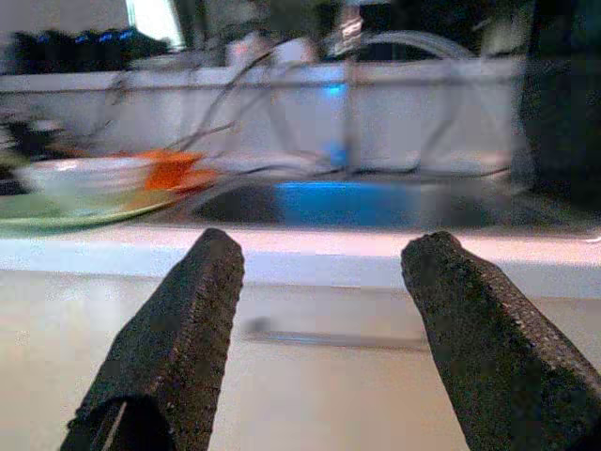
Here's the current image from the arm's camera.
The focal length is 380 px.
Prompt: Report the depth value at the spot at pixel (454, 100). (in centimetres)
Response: 77.8 cm

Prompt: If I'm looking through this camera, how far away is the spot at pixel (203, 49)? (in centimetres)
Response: 89.7 cm

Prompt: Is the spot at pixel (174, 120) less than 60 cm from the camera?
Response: no

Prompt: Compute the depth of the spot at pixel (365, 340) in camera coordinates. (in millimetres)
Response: 390 mm

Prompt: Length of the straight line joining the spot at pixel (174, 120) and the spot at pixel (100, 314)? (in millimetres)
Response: 556 mm

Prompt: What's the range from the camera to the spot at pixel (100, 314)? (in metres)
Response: 0.432 m

